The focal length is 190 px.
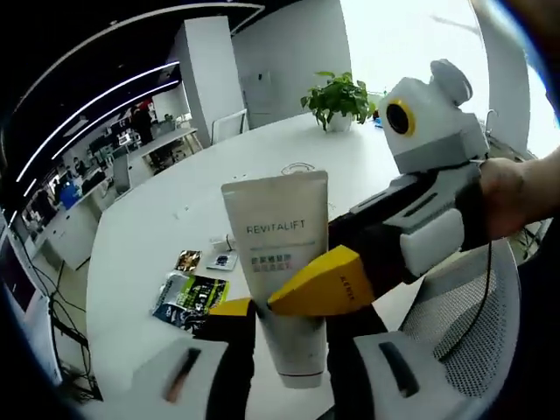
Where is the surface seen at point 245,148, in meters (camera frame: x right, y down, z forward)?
(-0.190, -0.308, 0.882)

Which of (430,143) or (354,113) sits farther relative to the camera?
(354,113)

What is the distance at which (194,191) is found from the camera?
0.607m

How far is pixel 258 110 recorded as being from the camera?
329.3cm

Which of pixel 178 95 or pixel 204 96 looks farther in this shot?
pixel 178 95

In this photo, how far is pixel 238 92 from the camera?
8.210ft

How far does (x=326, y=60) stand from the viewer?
186.3 cm

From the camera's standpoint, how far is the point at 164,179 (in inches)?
30.50

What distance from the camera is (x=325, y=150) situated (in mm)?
701

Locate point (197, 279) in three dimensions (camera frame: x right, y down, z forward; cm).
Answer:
(-16.7, 13.6, 31.4)

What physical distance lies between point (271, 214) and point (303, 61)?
9.796 ft

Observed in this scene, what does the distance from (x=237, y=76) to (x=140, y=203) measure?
2.724 m

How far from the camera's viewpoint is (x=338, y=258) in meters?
0.075

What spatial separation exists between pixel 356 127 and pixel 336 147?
1.266 feet

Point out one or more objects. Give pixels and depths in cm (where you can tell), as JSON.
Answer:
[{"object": "mesh chair", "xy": [455, 332]}, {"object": "white REVITALIFT tube", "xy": [278, 254], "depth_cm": 9.6}, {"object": "potted plant", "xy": [337, 94], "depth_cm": 73.2}]

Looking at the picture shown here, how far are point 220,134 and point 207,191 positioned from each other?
741 mm

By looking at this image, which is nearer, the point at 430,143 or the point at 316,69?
the point at 430,143

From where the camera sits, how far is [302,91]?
2443 millimetres
